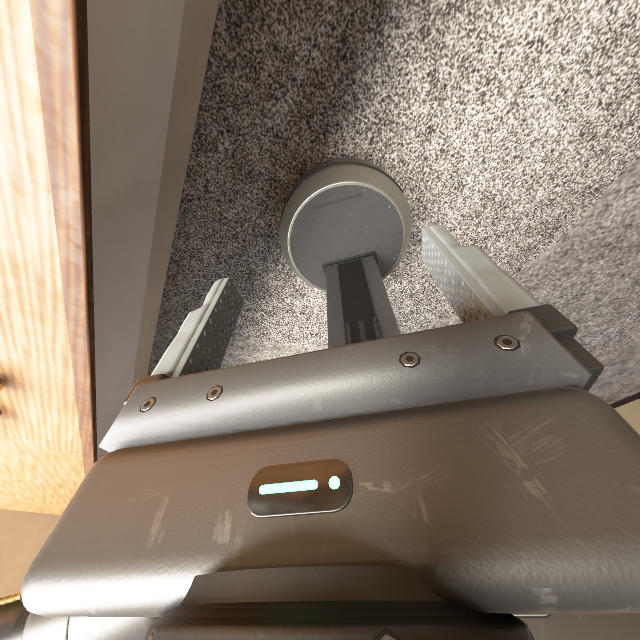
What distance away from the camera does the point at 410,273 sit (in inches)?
55.72

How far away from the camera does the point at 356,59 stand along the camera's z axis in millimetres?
868

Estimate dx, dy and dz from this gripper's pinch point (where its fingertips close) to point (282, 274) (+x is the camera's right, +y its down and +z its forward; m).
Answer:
(-0.211, -0.223, 1.268)

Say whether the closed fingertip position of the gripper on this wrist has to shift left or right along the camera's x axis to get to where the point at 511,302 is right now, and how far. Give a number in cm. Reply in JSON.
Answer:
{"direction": "right", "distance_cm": 5.7}

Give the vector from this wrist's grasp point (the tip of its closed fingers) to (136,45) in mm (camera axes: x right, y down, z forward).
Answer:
(-291, -401, 251)

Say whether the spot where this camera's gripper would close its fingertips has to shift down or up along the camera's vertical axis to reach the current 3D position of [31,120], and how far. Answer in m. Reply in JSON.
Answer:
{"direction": "up", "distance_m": 0.190}

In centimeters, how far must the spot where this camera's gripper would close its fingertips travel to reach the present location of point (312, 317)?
147.6

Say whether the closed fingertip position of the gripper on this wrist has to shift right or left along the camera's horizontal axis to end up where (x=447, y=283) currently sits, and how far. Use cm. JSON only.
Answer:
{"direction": "right", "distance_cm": 5.4}

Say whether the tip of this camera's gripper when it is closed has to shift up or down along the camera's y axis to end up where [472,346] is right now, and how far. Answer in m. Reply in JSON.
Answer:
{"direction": "down", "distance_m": 0.036}

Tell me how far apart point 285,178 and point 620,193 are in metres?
1.503

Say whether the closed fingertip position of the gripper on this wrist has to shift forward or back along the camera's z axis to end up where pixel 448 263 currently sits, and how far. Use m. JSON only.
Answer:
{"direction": "back", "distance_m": 0.043}

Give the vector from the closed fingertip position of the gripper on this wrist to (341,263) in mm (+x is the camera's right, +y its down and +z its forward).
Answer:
(88, -207, 920)

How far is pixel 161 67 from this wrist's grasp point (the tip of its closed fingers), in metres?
0.632

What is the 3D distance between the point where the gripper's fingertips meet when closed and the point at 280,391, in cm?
10.0

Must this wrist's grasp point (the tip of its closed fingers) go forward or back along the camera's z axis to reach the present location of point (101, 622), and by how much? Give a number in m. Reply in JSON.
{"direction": "forward", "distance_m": 0.109}

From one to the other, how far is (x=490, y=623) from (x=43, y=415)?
1.050 m

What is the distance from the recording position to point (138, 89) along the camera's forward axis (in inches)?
17.53

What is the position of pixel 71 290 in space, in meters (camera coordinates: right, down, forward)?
(-0.418, -0.050, 0.428)

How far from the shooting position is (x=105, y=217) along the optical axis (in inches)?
19.81

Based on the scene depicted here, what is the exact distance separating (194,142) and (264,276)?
64.8cm
